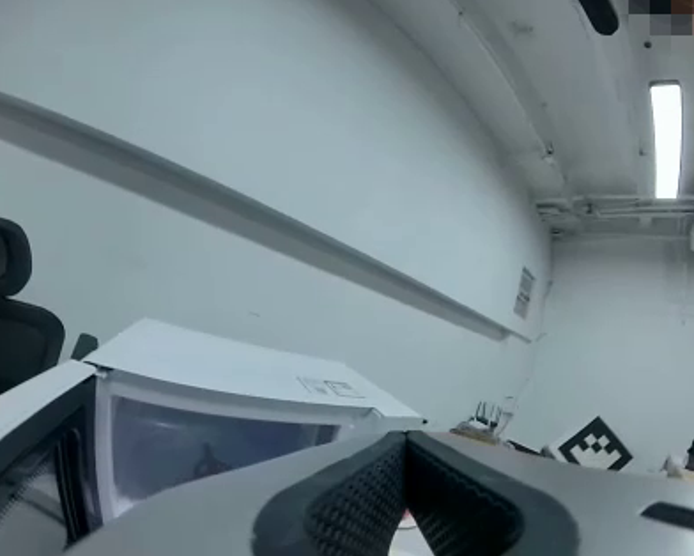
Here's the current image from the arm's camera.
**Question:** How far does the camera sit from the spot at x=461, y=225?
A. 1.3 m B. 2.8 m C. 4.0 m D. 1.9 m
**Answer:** D

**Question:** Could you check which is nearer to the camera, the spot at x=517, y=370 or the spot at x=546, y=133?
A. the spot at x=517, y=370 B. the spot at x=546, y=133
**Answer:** B

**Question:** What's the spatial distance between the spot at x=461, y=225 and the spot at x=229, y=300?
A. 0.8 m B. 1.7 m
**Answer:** B

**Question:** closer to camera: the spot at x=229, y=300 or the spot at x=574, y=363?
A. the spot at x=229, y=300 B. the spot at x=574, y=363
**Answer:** A

